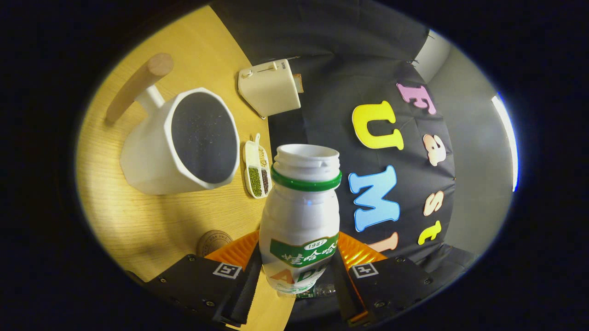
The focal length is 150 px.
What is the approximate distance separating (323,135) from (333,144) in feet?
0.232

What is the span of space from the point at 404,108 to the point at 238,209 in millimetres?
1107

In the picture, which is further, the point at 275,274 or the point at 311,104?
the point at 311,104

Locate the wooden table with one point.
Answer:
(152, 220)

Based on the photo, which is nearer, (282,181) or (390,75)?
(282,181)

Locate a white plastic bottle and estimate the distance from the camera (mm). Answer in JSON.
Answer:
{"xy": [301, 215], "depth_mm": 81}

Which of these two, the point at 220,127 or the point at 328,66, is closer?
the point at 220,127

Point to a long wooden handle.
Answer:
(138, 87)

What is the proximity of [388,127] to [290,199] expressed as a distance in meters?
0.893

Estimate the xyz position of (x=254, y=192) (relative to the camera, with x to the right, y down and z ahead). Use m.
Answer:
(-0.104, 0.057, 0.348)

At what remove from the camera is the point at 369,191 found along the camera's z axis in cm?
71.6

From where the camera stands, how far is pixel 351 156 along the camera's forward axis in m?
0.731

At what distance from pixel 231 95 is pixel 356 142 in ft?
2.077

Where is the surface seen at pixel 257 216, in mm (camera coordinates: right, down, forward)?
(-104, 135, 368)

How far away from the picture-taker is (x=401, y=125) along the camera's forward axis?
28.59 inches

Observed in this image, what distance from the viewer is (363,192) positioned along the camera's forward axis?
0.717 metres

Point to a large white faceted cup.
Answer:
(179, 144)

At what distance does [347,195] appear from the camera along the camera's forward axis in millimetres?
721

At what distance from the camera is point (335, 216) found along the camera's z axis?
0.300ft

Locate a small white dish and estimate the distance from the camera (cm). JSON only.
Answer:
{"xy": [257, 168], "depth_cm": 40.1}

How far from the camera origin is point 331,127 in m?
0.743

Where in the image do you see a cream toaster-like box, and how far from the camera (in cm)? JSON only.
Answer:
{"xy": [271, 87], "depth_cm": 37.3}

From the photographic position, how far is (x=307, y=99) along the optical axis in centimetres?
75.7
